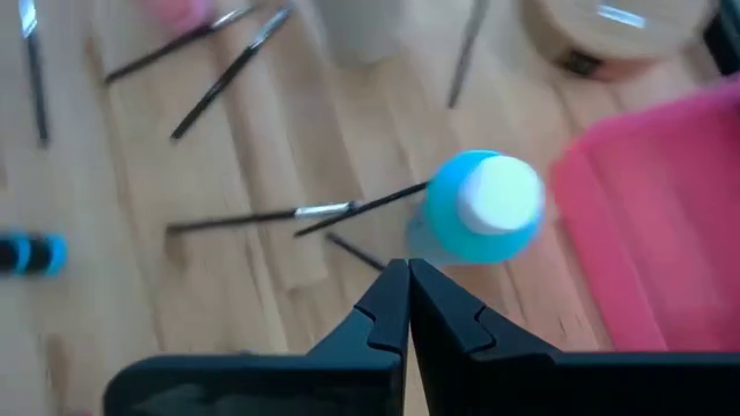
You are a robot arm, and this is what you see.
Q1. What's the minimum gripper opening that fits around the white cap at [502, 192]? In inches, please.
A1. Approximately 1.2 inches.

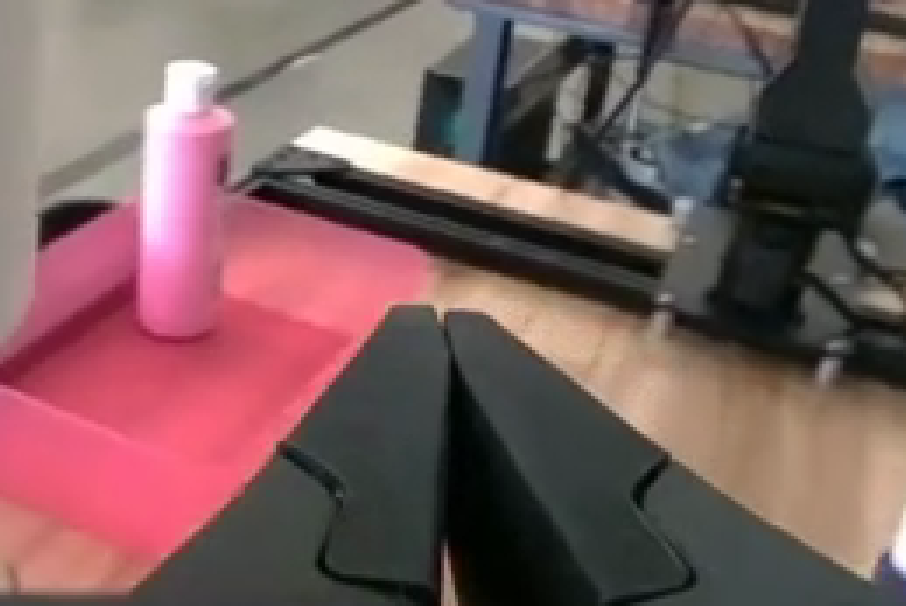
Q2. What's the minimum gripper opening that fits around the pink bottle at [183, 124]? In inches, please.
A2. Approximately 1.9 inches.

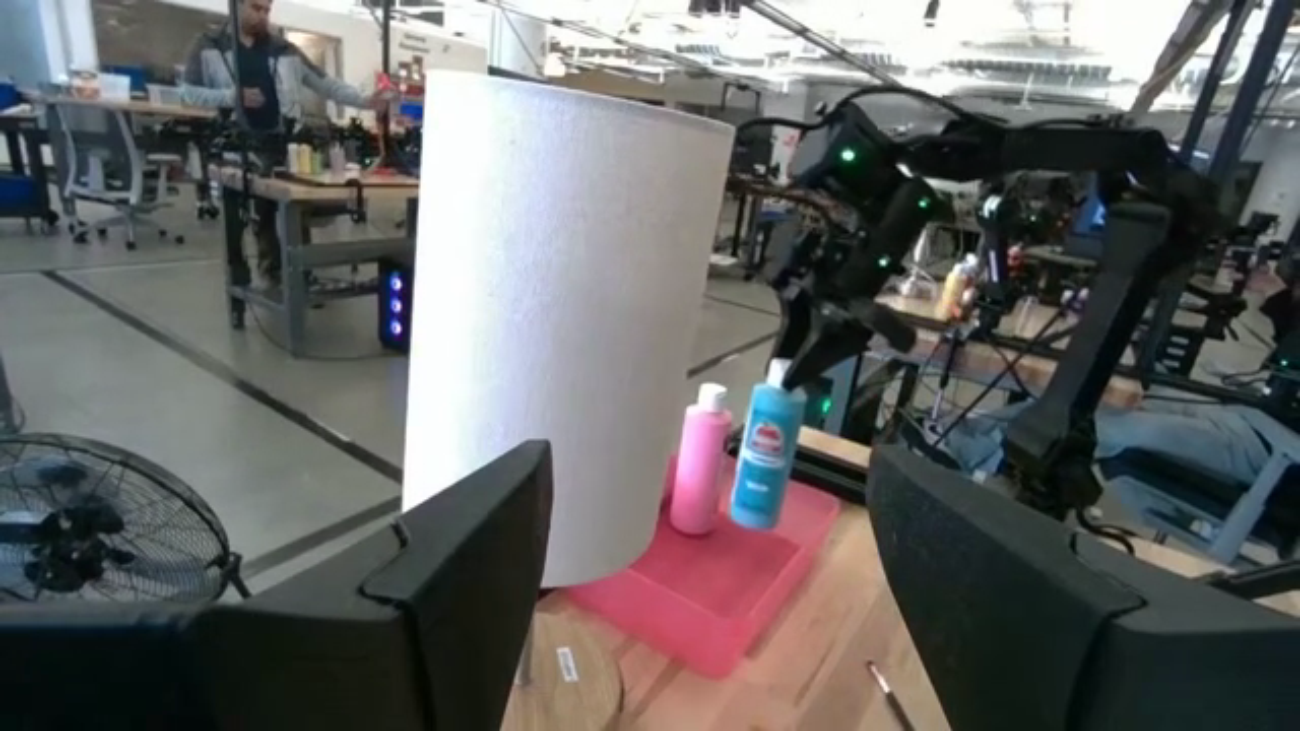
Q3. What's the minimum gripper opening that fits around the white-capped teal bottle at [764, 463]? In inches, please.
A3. Approximately 1.9 inches.

